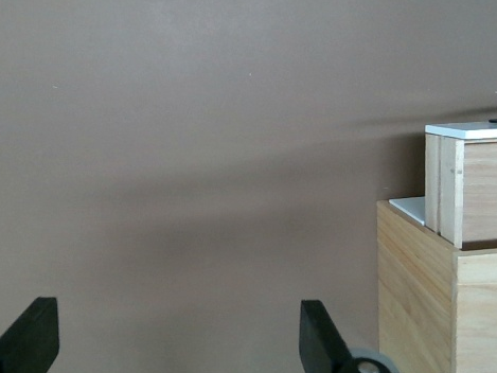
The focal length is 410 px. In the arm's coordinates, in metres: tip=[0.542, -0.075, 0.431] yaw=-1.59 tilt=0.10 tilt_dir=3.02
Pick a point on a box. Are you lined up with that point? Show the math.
Box: pixel (482, 164)
Going straight down, the gripper lands at: (202, 138)
Gap right in the picture ≈ 0.296 m
Gap up in the picture ≈ -0.008 m
Picture right, in the arm's axes = (cos(yaw), sin(yaw)) = (cos(-1.59), sin(-1.59)) = (-0.019, -1.000)
Picture up, in the arm's axes = (-sin(yaw), cos(yaw)) = (1.000, -0.019)
Move = gap right × picture right + gap up × picture up = 0.296 × (-0.019, -1.000) + (-0.008) × (1.000, -0.019) = (-0.014, -0.296) m
New position = tip + move = (0.542, -0.075) + (-0.014, -0.296) = (0.528, -0.371) m
Length of the move = √((-0.014)² + (-0.296)²) = 0.296 m
Lined up (within 0.02 m)? 0.296 ≥ 0.02, so no
